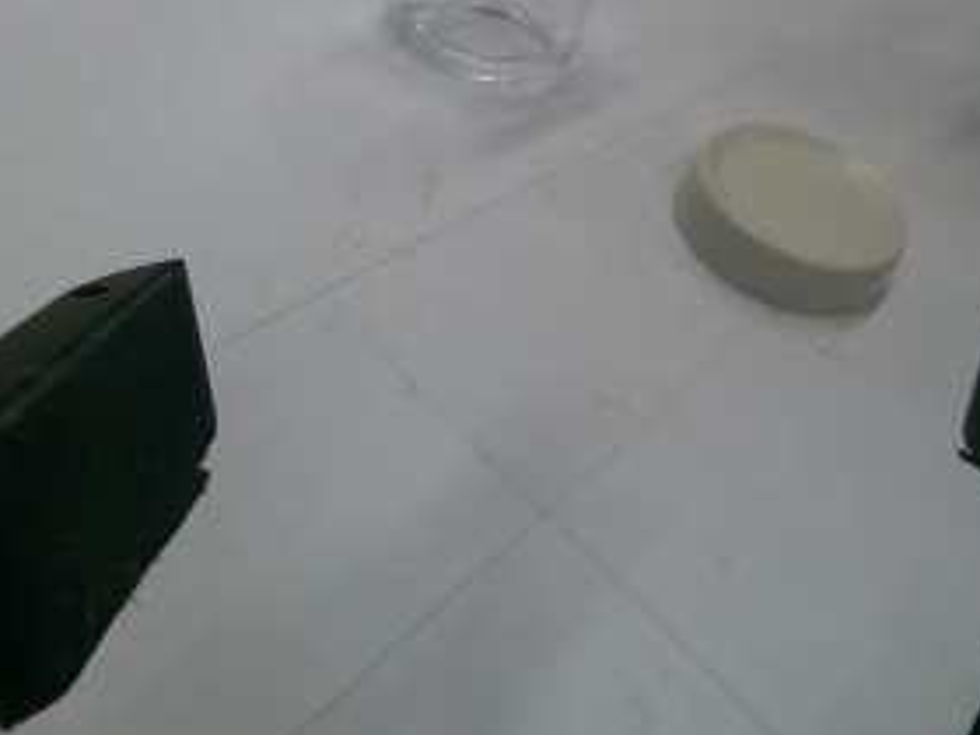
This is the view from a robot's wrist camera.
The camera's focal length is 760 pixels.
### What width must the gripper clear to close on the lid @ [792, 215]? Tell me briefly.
About 3.1 inches, judging by the image.

